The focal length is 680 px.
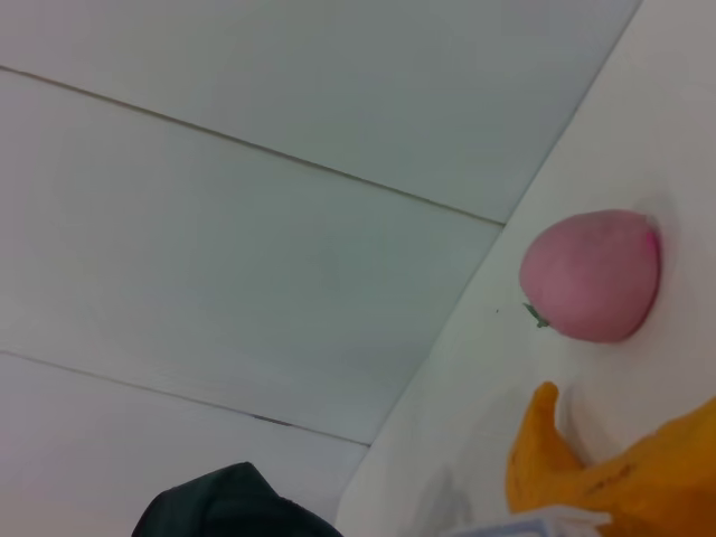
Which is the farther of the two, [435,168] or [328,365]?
[328,365]

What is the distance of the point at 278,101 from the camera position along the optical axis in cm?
50.3

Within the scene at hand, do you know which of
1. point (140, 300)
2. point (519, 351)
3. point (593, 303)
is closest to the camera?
point (593, 303)

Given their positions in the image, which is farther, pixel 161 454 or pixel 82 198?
pixel 161 454

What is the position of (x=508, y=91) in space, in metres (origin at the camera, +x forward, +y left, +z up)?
(0.475, -0.099, 0.126)

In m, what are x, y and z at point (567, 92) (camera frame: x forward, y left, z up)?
(0.470, -0.139, 0.123)

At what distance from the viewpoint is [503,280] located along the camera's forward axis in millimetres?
514

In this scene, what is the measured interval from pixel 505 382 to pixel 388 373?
0.29 meters

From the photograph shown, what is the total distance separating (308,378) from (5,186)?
35.1 centimetres

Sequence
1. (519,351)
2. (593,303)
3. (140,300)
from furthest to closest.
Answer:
(140,300) > (519,351) > (593,303)

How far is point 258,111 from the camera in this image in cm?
51.2

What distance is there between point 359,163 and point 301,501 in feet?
1.93

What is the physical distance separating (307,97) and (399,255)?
0.553ft

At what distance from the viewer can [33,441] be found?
3.036 feet

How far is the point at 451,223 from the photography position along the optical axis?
0.56 m

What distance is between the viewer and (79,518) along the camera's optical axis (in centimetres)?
108.5

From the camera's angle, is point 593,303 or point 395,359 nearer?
point 593,303

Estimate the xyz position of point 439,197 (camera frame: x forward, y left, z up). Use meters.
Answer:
(0.547, -0.059, 0.060)

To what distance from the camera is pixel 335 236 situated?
0.59 m

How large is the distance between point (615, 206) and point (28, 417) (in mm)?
803

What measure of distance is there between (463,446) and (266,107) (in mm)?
287

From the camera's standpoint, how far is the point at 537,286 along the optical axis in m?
0.31

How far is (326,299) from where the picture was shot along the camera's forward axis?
0.65 metres
